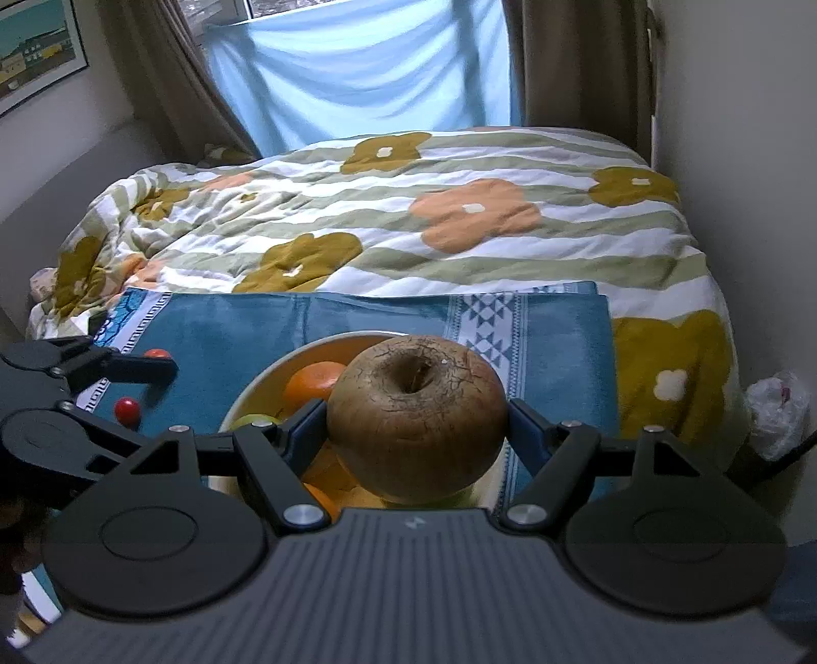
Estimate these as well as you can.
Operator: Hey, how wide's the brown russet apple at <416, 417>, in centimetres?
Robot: About 6.1 centimetres
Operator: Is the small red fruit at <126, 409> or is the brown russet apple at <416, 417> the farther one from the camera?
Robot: The small red fruit
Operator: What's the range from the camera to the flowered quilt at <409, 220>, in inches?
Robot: About 31.8 inches
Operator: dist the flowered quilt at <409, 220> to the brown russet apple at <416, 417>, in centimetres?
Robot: About 73.5 centimetres
